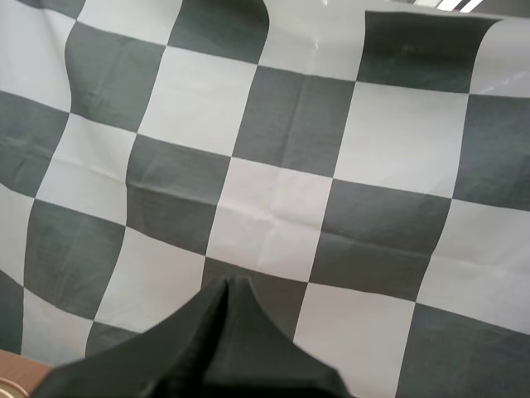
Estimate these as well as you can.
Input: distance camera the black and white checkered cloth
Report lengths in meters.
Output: 0.456 metres
